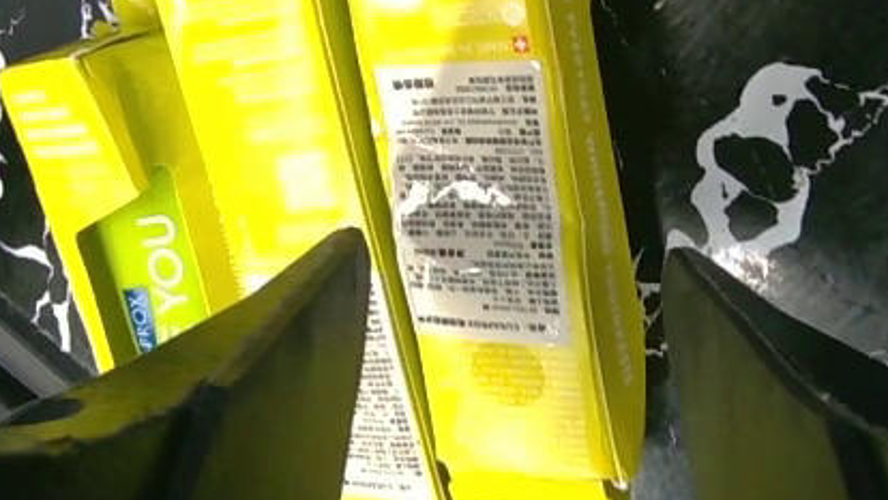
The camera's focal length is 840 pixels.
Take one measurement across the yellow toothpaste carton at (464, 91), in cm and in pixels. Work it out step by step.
Real span ≈ 4.3 cm
Edges: (371, 109), (596, 66)
Span in the image = √((596 − 371)² + (109 − 66)²) = 229 px
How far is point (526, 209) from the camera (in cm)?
15.1
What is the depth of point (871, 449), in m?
0.060
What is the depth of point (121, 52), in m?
0.185
